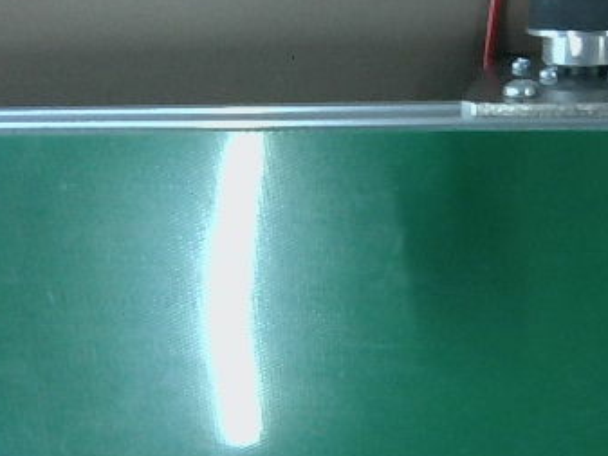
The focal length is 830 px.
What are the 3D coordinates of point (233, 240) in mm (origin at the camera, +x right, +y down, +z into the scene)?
(-16, 3, 191)

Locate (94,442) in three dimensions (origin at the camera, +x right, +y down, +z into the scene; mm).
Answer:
(-52, 54, 222)

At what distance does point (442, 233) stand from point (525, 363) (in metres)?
0.03

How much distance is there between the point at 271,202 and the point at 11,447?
0.339ft

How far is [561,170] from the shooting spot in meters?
0.16

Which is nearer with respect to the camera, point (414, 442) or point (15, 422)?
point (414, 442)

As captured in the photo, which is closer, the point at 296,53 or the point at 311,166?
the point at 311,166

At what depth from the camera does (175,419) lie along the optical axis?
8.35 inches

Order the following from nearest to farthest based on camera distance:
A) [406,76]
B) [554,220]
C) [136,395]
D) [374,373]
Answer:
[554,220] → [374,373] → [136,395] → [406,76]

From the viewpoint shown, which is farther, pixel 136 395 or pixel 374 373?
pixel 136 395

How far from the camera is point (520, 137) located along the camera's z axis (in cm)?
16.3

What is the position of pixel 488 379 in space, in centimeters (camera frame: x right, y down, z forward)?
(4.1, 3.3, 18.3)

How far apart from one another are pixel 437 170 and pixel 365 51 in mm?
82

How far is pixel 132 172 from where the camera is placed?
0.19m

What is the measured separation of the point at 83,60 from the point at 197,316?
0.11m

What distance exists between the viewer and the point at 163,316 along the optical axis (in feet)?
0.67

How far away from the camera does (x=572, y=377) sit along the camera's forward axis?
0.581ft

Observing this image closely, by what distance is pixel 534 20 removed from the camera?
0.599 ft

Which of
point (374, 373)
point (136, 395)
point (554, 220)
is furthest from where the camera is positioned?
point (136, 395)

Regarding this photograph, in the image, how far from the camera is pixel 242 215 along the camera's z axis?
18.9 cm

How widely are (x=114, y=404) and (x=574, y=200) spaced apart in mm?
124

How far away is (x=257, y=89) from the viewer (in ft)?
0.84

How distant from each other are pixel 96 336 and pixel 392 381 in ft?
0.24
